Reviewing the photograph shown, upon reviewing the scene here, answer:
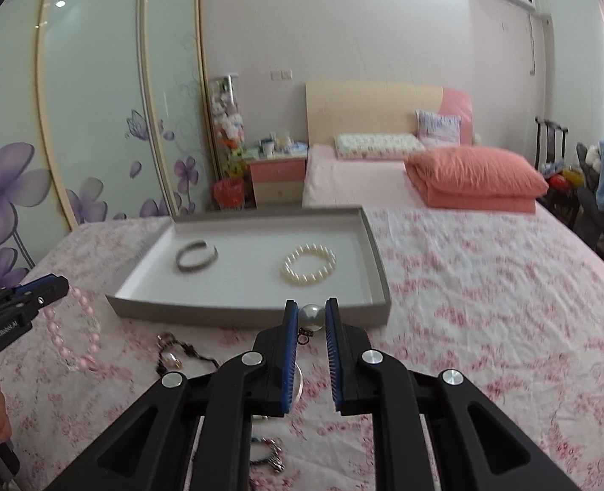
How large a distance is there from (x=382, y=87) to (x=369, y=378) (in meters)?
2.267

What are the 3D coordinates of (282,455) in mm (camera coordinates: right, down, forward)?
(-16, 153, 145)

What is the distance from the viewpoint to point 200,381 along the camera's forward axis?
7.3cm

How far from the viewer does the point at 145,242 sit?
421mm

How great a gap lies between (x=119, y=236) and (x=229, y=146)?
1.800 m

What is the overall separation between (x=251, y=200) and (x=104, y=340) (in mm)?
2044

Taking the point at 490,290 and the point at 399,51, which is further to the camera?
the point at 399,51

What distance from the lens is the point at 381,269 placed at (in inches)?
10.48

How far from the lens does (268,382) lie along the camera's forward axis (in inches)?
2.80

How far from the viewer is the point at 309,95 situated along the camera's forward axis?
1890mm

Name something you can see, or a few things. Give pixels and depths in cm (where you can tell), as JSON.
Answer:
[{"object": "grey pearl pendant", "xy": [311, 313], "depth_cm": 11.9}, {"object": "black bead bracelet", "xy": [176, 348]}]

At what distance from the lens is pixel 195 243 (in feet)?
1.257

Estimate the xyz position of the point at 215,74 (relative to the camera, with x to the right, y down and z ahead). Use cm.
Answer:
(-77.5, -149.5, 185.6)

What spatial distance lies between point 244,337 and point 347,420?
5.02 inches

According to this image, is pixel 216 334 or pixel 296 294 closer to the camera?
pixel 216 334

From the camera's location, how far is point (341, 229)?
39.5 centimetres

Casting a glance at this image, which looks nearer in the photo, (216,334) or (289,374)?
(289,374)

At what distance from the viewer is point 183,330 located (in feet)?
0.826
